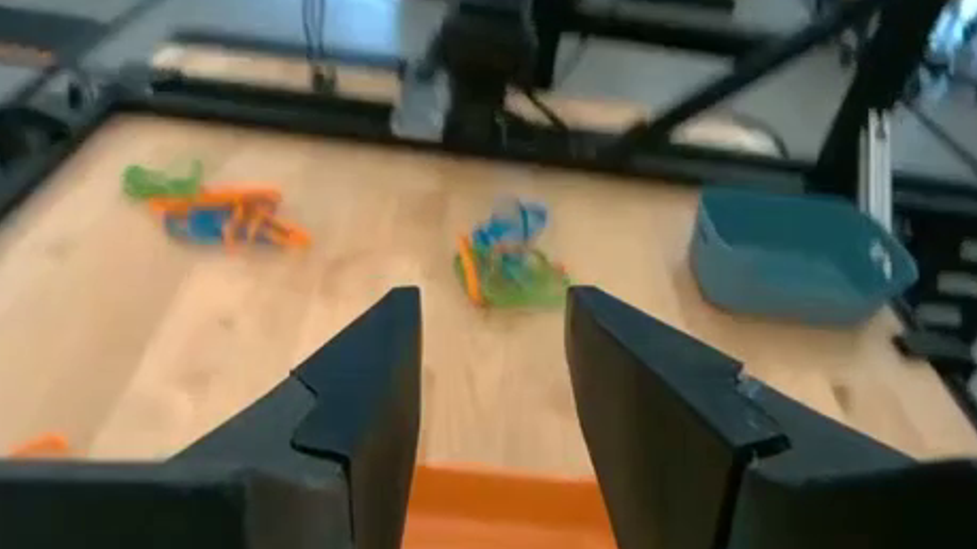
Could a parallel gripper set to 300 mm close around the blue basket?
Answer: Yep.
